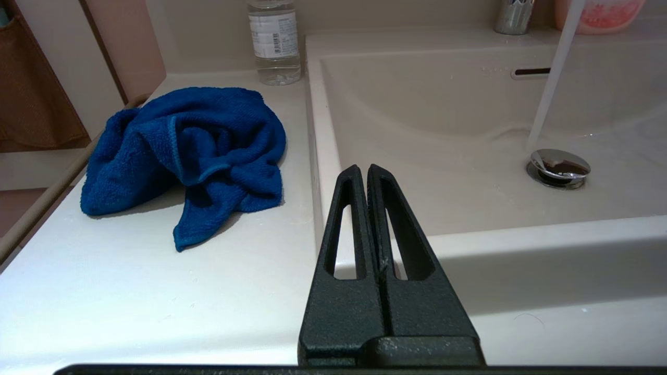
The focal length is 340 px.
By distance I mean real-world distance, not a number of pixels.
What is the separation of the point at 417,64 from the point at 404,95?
4.1 centimetres

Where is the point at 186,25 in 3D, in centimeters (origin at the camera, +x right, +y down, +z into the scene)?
(-20.8, -23.6, 47.4)

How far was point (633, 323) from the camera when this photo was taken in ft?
0.717

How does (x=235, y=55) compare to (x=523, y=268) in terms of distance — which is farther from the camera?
(x=235, y=55)

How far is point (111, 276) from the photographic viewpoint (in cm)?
21.7

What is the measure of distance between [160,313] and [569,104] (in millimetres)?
554

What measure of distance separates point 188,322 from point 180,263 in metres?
0.047

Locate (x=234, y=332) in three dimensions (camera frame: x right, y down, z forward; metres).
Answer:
(-0.055, 0.078, 0.186)

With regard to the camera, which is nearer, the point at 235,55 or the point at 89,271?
the point at 89,271

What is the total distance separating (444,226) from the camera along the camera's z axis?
33.2 cm

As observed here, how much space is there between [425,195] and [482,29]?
313mm

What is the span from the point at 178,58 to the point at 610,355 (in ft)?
1.908

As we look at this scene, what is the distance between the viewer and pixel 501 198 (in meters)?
0.386

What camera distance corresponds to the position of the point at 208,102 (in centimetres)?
28.4

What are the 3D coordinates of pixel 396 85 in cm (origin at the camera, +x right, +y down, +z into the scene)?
(8.2, -14.1, 44.5)

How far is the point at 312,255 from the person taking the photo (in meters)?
0.228

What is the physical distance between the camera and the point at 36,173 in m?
0.574

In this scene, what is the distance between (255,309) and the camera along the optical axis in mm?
197

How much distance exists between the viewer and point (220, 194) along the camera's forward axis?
0.246 meters

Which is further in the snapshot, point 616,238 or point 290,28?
point 290,28

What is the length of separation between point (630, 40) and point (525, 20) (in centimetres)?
13.8
